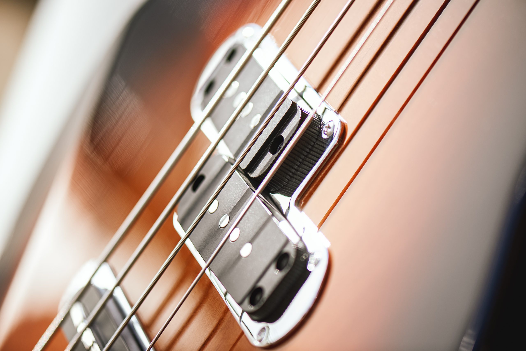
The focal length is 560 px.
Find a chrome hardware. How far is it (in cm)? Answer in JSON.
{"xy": [281, 203], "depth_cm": 22.3}
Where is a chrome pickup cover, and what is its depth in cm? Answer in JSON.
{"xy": [273, 221], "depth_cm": 21.5}
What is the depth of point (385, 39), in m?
0.21
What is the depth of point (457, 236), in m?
0.18
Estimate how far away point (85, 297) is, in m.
0.29
